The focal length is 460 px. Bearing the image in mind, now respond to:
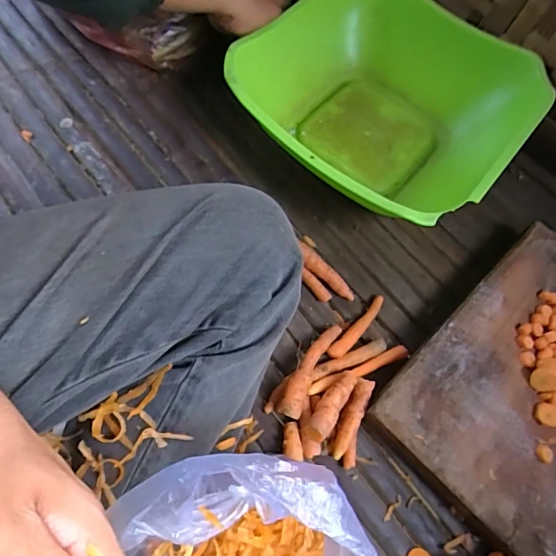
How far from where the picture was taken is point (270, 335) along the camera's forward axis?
0.33 meters

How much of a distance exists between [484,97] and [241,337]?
0.44 metres

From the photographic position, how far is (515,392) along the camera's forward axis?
0.43 m

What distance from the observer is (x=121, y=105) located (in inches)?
20.95

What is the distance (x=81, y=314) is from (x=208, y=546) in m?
0.17

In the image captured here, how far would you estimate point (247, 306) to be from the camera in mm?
298

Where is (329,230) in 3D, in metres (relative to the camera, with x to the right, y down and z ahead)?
(0.056, -0.052, 0.503)

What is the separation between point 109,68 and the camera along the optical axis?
1.811 feet

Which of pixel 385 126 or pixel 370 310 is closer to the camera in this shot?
pixel 370 310

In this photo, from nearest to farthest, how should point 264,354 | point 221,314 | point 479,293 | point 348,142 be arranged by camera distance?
point 221,314 → point 264,354 → point 479,293 → point 348,142

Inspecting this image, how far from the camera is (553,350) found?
1.457 ft

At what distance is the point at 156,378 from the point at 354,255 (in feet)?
0.90

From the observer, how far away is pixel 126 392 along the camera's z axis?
295 mm

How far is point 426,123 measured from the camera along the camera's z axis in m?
0.57

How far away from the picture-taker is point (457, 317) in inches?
17.24

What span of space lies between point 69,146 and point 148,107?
10.4 cm

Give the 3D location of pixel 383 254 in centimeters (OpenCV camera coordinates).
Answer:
(11.2, -2.6, 49.8)

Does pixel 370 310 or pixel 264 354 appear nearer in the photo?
pixel 264 354

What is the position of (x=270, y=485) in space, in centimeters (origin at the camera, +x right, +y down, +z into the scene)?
(-0.4, 9.8, 21.4)

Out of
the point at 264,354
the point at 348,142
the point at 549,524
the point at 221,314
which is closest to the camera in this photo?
the point at 221,314

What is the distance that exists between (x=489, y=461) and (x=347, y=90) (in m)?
0.44

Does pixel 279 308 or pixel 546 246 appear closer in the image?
pixel 279 308

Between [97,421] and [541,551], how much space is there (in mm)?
360
